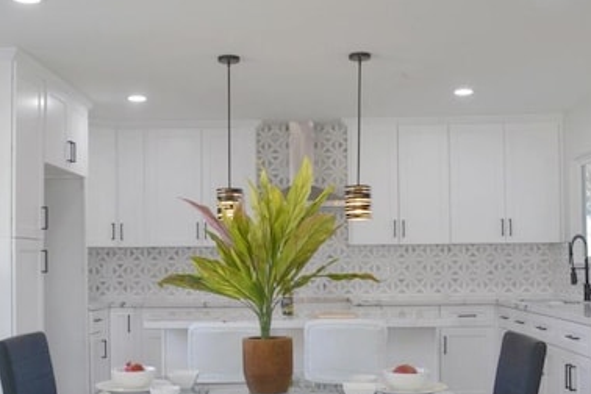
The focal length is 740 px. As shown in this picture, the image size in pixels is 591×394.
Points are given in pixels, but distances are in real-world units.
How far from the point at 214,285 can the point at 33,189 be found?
2.31 m

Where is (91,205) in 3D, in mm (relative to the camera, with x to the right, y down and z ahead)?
(-1746, 74, 6255)

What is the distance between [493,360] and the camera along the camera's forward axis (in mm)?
5845

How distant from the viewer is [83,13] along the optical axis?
3.67 metres

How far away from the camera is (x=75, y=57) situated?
14.5ft

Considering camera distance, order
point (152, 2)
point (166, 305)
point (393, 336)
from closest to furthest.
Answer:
point (152, 2) < point (393, 336) < point (166, 305)

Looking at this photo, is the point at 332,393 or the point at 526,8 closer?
the point at 332,393

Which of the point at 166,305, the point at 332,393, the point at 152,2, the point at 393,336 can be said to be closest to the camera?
the point at 332,393

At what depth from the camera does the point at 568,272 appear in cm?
624

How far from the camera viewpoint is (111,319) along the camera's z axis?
6.00 meters

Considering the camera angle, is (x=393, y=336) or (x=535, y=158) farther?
(x=535, y=158)

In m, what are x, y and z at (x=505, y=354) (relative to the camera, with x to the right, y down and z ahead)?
(0.75, 0.56, 2.62)

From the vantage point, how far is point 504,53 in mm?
4480

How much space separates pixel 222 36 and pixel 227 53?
1.05 ft

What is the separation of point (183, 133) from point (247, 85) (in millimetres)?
1384

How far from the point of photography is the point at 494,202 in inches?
247

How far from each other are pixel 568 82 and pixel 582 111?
73cm

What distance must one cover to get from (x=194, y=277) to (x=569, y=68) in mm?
3349

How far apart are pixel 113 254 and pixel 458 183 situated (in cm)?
313

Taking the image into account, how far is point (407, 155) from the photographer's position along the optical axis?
6300 millimetres

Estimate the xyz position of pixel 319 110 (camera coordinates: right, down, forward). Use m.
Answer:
(0.19, -0.70, 6.02)

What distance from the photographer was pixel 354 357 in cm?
337

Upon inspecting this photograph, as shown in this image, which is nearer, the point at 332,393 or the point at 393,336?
the point at 332,393
